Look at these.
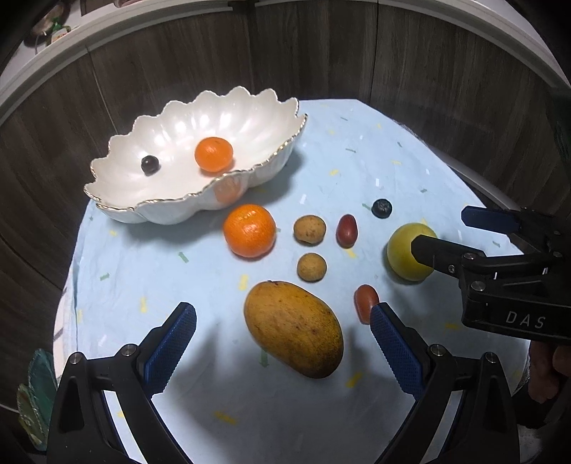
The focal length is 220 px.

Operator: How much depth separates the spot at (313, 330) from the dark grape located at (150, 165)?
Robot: Looks like 5.1 inches.
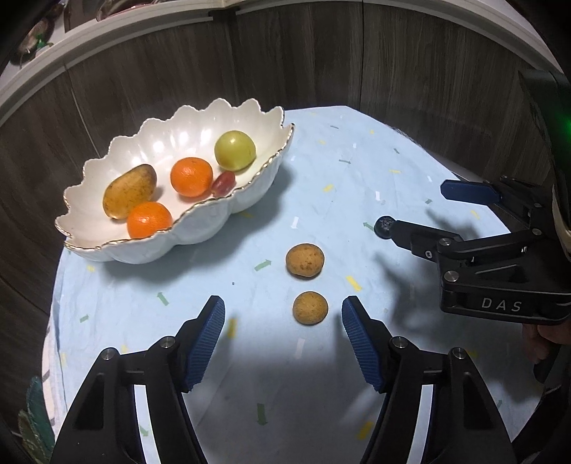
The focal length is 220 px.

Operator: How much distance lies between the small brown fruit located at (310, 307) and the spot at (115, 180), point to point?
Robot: About 9.3 inches, straight-line.
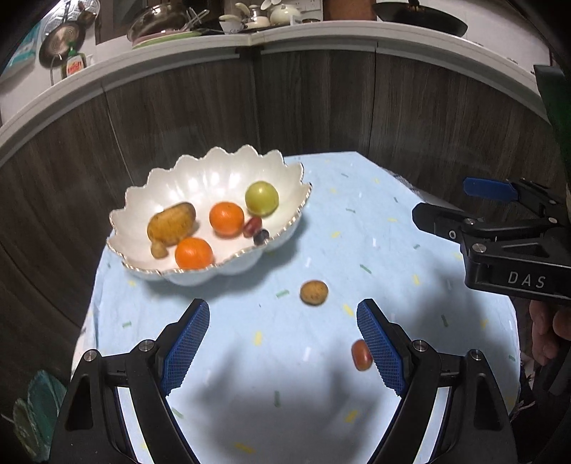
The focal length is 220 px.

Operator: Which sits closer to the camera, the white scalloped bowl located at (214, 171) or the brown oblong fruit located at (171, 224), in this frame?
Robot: The brown oblong fruit sits closer.
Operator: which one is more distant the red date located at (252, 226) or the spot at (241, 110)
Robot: That would be the spot at (241, 110).
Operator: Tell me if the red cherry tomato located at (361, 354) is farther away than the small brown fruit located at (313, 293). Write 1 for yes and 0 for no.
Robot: 0
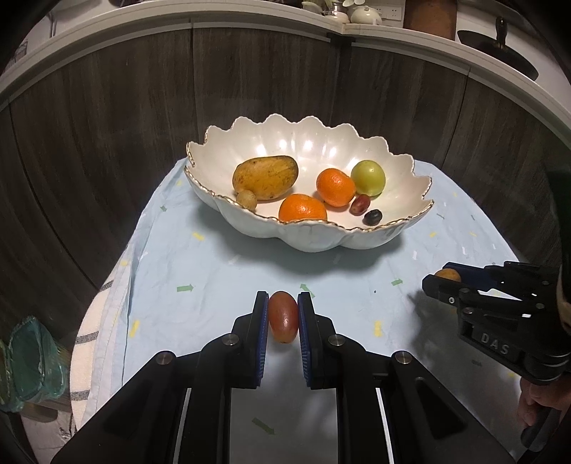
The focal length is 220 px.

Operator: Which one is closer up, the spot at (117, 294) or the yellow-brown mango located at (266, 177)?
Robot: The spot at (117, 294), by the look of it.
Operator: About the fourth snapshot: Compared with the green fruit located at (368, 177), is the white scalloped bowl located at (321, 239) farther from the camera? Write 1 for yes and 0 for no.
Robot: 0
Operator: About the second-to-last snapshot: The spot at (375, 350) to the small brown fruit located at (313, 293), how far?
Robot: They're about 4.9 inches apart.
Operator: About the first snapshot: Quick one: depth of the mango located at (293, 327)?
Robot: Approximately 4.9 inches.
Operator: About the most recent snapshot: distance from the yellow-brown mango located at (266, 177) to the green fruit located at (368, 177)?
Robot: approx 5.0 inches
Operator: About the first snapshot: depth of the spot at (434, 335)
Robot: Approximately 5.3 inches.
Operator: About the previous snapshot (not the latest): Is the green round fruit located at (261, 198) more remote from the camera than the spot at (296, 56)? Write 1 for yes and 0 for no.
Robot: 0
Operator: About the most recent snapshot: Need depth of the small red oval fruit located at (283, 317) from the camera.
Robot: It's roughly 4.2 inches from the lens.
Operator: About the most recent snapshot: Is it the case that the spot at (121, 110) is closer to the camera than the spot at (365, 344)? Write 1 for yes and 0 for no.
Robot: 0
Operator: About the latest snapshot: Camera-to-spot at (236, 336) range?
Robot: Around 3.0 inches.
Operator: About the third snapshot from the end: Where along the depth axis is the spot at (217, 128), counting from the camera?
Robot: It's 11.2 inches away.
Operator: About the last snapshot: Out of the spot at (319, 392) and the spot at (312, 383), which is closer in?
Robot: The closer one is the spot at (312, 383).
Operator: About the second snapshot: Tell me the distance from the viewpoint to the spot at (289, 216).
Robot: I'd say 8.1 inches.
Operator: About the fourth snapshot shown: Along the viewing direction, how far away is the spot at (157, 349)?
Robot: Roughly 5.0 inches from the viewpoint.
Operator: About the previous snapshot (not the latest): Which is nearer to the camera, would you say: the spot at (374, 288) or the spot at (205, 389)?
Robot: Going with the spot at (205, 389).
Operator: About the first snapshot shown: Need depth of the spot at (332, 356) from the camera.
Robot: It's roughly 4.6 inches from the lens.
